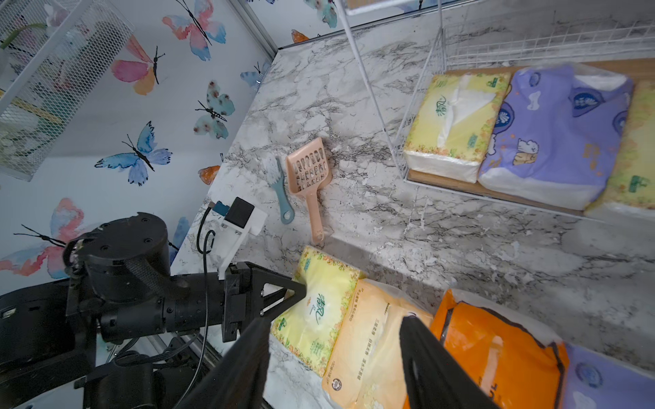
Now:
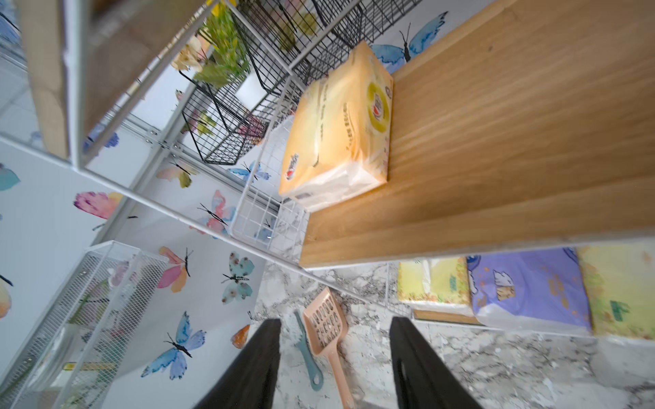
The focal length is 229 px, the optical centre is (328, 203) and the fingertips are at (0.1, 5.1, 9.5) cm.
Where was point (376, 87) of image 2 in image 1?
out of view
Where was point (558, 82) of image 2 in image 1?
out of view
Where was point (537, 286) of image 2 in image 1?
[568, 151]
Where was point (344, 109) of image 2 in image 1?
out of view
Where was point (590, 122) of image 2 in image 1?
out of view
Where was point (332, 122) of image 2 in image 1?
out of view
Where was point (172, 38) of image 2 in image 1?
out of view
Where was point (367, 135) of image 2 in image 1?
out of view
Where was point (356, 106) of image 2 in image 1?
out of view
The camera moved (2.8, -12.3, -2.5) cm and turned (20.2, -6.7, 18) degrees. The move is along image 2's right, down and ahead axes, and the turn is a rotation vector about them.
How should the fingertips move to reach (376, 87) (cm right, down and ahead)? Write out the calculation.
Match in image 1: out of view, so can't triangulate
Estimated depth ≈ 20.0 cm
Right of the camera ≈ 4.1 cm
Down from the camera ≈ -9.4 cm
Offset = (right, down, depth) − fingertips = (4.1, -9.4, 20.0) − (0.1, 5.1, 9.5) = (4.0, -14.5, 10.5) cm
Would closing now pinch that exact spot? no
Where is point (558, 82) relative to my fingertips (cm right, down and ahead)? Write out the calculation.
Match in image 1: out of view, so can't triangulate
Estimated depth ≈ 12.2 cm
Right of the camera ≈ 12.3 cm
Down from the camera ≈ -6.1 cm
Offset = (right, down, depth) − fingertips = (12.3, -6.1, 12.2) − (0.1, 5.1, 9.5) = (12.2, -11.2, 2.7) cm
Would closing now pinch that exact spot? no
